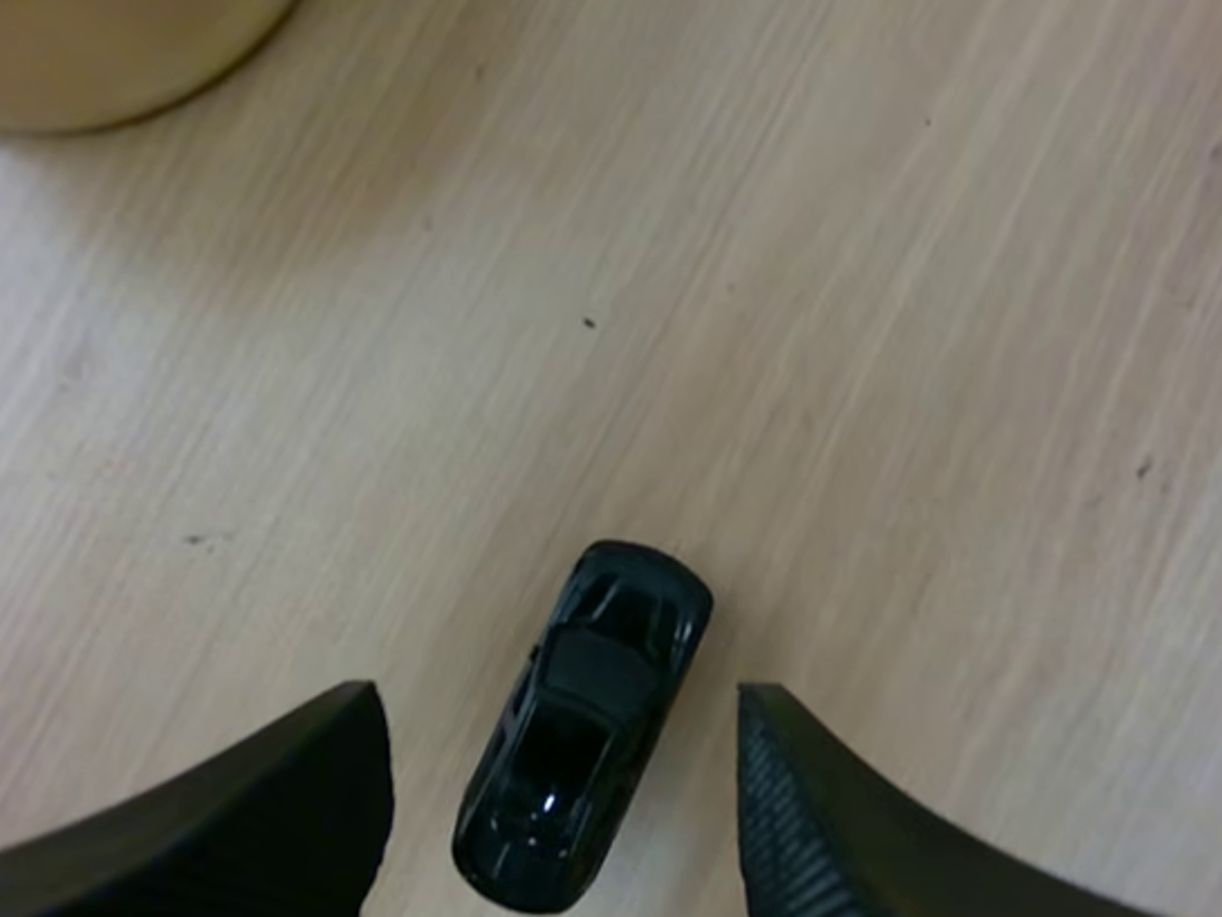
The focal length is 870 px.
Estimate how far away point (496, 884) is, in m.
0.147
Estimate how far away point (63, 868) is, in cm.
7.1
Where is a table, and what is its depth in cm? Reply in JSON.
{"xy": [1014, 274], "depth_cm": 17.1}
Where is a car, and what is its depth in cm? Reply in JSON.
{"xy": [584, 734], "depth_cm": 14.9}
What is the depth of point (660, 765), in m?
0.168
